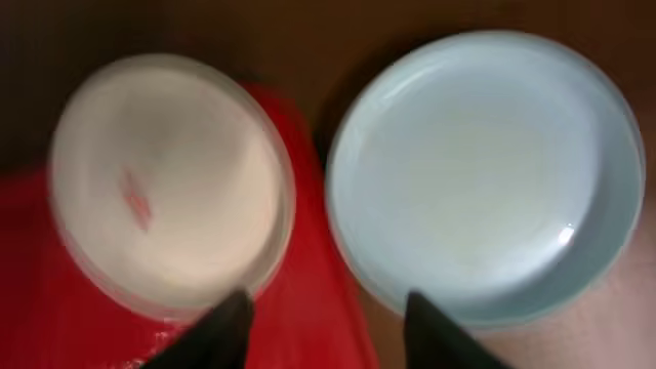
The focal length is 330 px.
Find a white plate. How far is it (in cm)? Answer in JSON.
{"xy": [168, 185], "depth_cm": 26.6}
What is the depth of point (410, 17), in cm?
22.9
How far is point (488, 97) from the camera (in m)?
0.22
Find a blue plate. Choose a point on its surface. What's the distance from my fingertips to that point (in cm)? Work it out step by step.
Where the fingertips would meet: pixel (324, 305), depth ≈ 9.5 cm
Blue plate: pixel (482, 168), depth ≈ 22.7 cm
Forward = object depth − fingertip depth = 22.7 − 9.5 = 13.2 cm
Right of the fingertips ≈ 10.8 cm
Down from the fingertips ≈ -4.5 cm
Straight-line distance = √(forward² + right² + down²) = √(13.2² + 10.8² + (-4.5)²) = 17.6 cm
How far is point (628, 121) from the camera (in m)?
0.19
